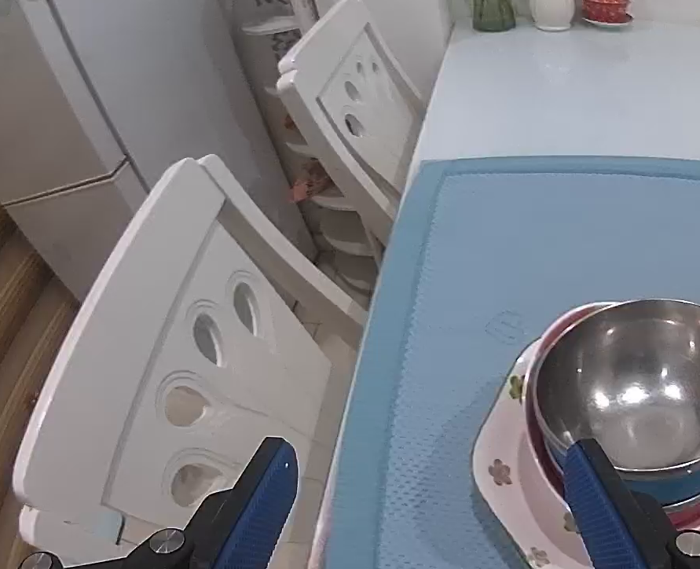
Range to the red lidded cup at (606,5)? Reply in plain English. The depth of the red lidded cup at (606,5) is 27.7 in.
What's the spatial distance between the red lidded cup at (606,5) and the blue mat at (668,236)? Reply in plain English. The straight-line distance between the red lidded cup at (606,5) and the blue mat at (668,236) is 24.2 in.
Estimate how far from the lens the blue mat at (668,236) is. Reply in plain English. Seen from the camera, the blue mat at (668,236) lies at a depth of 14.8 in.
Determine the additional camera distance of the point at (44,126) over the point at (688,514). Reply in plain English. The distance from the camera to the point at (44,126) minus the distance to the point at (688,514) comes out to 20.7 in.
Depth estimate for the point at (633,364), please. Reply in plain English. The point at (633,364) has a depth from the camera of 7.7 in.
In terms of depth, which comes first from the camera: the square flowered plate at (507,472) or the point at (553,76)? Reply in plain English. In the comparison between the square flowered plate at (507,472) and the point at (553,76), the closer to the camera is the square flowered plate at (507,472).
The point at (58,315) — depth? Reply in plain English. In this image, the depth of the point at (58,315) is roughly 47.0 in.
